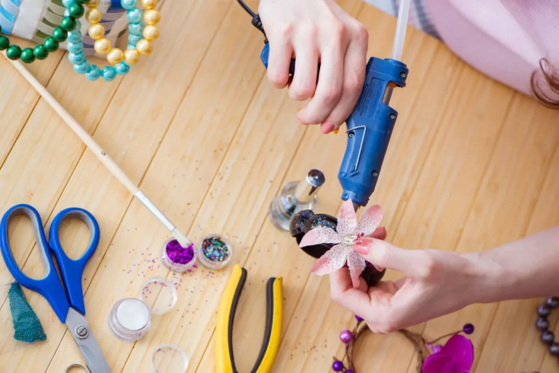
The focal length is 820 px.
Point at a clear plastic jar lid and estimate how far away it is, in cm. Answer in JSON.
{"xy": [159, 295], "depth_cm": 68.8}
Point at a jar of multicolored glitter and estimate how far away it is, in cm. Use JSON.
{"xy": [214, 251], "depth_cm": 69.8}
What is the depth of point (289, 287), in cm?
71.4
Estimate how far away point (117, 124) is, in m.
0.707
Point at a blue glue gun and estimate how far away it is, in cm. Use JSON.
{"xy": [367, 127], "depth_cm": 59.6}
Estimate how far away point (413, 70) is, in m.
0.768
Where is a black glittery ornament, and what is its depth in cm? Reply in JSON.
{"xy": [319, 250], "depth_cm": 63.7}
